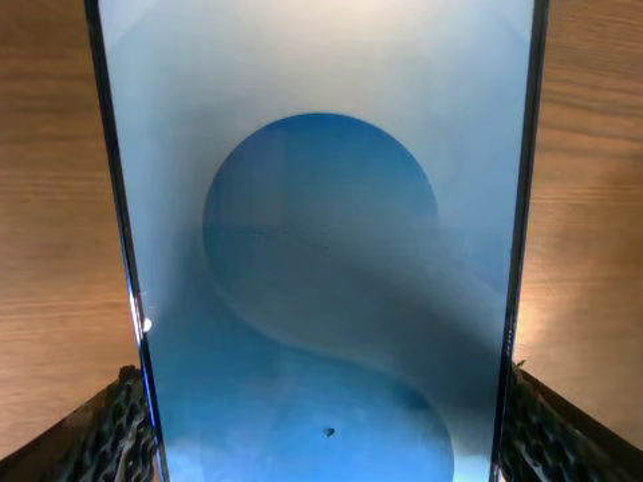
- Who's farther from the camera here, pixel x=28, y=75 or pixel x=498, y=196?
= pixel x=28, y=75
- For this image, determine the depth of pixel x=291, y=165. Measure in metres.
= 0.081
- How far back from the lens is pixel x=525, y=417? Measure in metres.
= 0.080
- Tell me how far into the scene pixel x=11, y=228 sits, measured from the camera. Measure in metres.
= 0.162
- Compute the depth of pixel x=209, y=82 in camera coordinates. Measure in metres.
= 0.076
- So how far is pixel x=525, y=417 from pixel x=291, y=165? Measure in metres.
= 0.065
